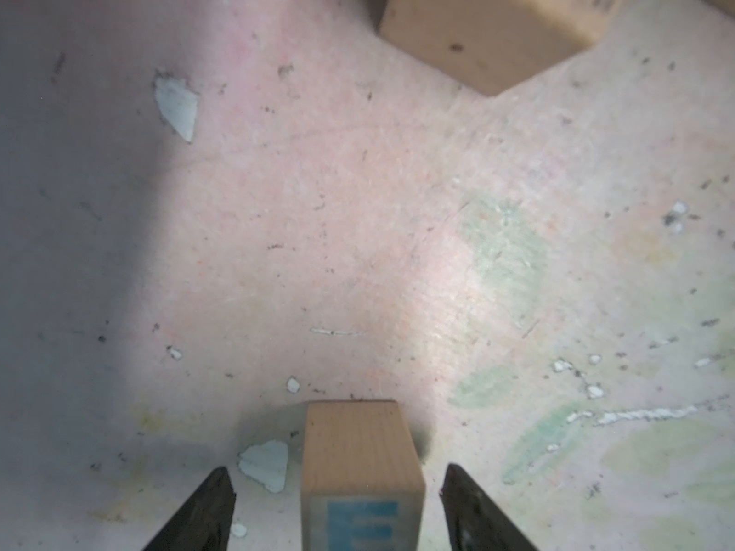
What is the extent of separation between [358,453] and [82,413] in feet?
0.271

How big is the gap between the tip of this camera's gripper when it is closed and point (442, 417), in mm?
36

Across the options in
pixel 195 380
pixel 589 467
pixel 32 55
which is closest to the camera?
pixel 32 55

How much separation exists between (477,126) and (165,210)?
2.93 inches

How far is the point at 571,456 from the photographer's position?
0.347 ft

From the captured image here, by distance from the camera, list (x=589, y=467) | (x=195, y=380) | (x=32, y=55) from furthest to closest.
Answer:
(x=589, y=467), (x=195, y=380), (x=32, y=55)

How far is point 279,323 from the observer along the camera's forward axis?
0.081m

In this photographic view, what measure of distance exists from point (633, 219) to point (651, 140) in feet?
0.055

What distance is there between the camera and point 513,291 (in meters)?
0.087

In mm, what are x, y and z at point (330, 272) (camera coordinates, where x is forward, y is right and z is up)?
(79, -10, 0)

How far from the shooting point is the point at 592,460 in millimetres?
107

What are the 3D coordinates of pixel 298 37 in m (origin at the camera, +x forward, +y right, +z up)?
(0.065, -0.015, 0.045)

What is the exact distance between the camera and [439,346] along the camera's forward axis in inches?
3.48

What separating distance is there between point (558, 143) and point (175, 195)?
0.089m

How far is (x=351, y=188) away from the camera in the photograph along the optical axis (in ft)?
0.244

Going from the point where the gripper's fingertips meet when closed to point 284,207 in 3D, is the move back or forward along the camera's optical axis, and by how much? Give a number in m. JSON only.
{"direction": "back", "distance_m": 0.018}

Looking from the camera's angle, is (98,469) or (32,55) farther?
(98,469)

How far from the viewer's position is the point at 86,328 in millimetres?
75

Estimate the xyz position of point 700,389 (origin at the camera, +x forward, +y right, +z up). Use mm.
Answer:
(103, 101, -33)

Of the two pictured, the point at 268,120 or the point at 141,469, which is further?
the point at 141,469

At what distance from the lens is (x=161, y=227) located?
71 millimetres

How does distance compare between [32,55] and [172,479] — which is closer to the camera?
[32,55]

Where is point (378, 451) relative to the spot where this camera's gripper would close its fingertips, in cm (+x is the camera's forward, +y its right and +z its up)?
(-1.6, 1.2, 1.5)

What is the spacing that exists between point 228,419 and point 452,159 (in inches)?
3.55

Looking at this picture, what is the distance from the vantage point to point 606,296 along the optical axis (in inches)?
3.55

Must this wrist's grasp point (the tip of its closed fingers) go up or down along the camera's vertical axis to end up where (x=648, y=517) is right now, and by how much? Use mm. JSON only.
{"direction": "down", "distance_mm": 26}

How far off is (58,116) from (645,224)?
139 mm
